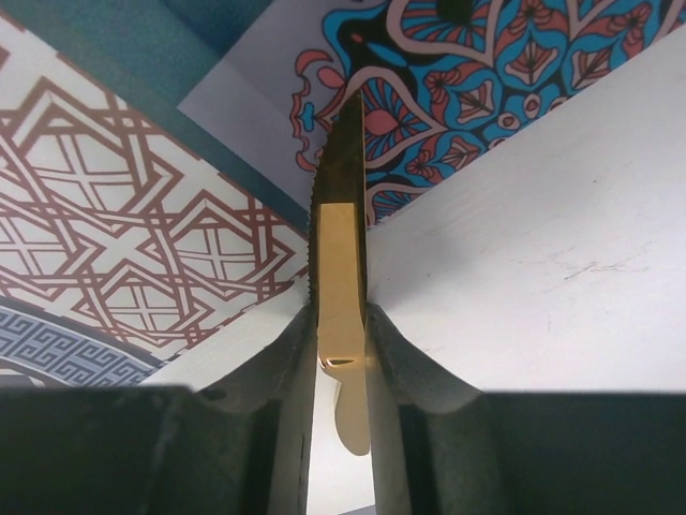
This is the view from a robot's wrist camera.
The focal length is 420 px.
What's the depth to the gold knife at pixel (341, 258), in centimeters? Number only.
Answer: 12.1
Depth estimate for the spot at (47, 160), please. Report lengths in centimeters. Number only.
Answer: 9.6
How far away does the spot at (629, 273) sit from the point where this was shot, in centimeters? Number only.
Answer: 14.2
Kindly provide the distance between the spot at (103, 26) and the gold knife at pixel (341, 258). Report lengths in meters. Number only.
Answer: 0.075
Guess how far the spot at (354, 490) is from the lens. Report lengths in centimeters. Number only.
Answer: 32.5
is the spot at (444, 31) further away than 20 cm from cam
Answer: No
